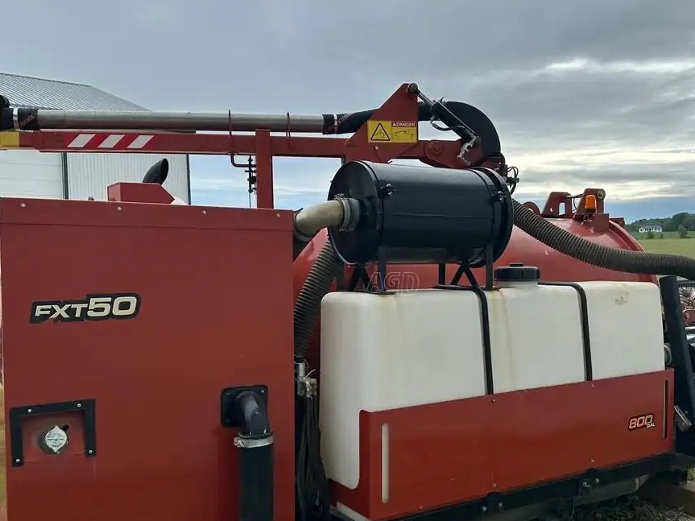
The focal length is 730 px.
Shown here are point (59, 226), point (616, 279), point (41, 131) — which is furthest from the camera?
point (616, 279)

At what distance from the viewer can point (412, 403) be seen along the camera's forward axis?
291 cm

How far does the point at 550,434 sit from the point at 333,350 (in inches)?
45.3

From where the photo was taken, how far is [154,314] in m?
2.48

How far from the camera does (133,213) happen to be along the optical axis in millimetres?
2445

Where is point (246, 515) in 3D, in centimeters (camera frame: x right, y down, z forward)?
(-34, 87, 249)

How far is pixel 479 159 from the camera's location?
13.4ft

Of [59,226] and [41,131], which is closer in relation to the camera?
[59,226]

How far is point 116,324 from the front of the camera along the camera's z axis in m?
2.42

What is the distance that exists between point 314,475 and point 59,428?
1.08 m

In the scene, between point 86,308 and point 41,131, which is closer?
point 86,308

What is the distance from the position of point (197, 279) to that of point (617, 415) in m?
2.29

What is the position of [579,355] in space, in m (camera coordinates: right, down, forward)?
(1.13, 0.46, 3.49)

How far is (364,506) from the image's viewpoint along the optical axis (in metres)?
2.86

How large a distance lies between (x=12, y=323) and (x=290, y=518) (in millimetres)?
1227

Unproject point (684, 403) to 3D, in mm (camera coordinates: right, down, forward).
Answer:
(1932, 818, 4079)

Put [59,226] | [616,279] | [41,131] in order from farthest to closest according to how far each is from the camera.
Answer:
[616,279]
[41,131]
[59,226]

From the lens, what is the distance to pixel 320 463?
301 cm

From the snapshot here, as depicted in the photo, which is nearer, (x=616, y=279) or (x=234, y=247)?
(x=234, y=247)

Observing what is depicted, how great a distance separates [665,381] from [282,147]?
240 cm

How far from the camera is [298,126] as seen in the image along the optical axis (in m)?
3.95

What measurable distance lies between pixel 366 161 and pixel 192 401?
1.45m

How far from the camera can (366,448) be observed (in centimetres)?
282
